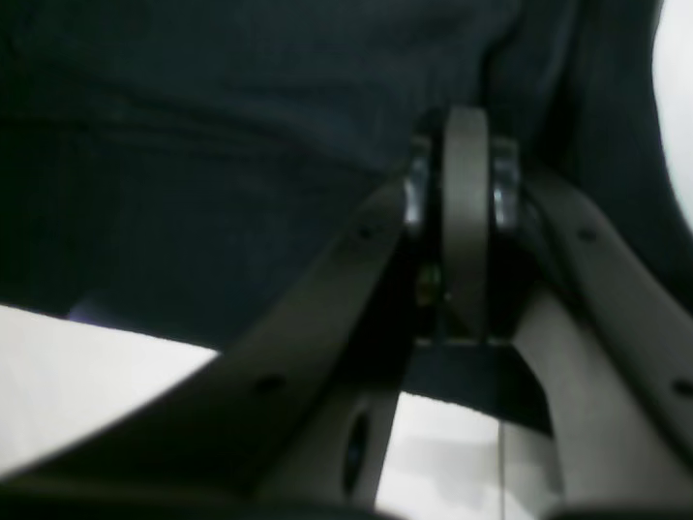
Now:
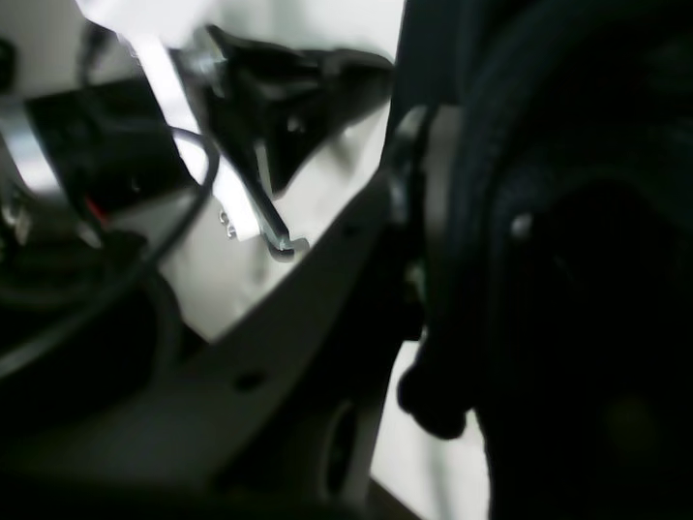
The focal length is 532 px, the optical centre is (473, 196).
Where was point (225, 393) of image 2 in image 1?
on the gripper
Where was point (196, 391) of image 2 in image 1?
on the gripper
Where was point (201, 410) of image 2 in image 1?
on the gripper
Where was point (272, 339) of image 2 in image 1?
on the gripper
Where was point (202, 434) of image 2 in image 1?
on the gripper
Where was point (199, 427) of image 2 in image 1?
on the gripper
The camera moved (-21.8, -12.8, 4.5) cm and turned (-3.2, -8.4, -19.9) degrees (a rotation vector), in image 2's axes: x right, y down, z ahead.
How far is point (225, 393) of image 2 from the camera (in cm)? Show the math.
In image 1: it moves with the camera, so can't triangulate
Depth by eye: about 5.5 cm
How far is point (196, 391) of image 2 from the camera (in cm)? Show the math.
In image 1: it moves with the camera, so can't triangulate
Depth by eye: about 5.5 cm
